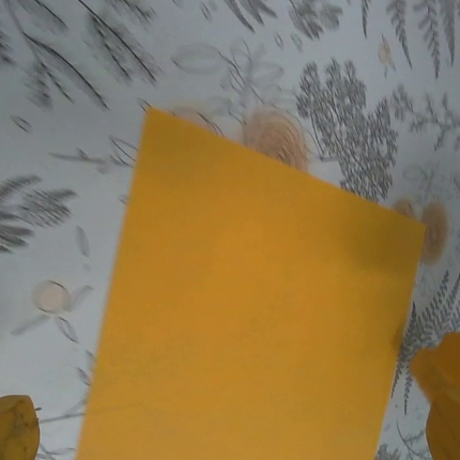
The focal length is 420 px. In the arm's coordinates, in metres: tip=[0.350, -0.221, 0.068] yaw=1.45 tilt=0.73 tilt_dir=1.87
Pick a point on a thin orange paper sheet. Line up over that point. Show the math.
Thin orange paper sheet: pixel (257, 309)
Going straight down, the gripper lands at: (118, 341)
Gap right in the image ≈ 0.062 m
Gap up in the image ≈ -0.001 m
Image right, in the arm's axes = (cos(yaw), sin(yaw)) = (cos(1.45), sin(1.45)) = (0.121, 0.993)
Image up, in the arm's axes = (-sin(yaw), cos(yaw)) = (-0.993, 0.121)
Move = gap right × image right + gap up × image up = 0.062 × (0.121, 0.993) + (-0.001) × (-0.993, 0.121) = (0.008, 0.061) m
New position = tip + move = (0.350, -0.221) + (0.008, 0.061) = (0.358, -0.160) m
Length of the move = √(0.008² + 0.061²) = 0.062 m
Lined up before the move (within 0.02 m)? 0.062 ≥ 0.02, so no
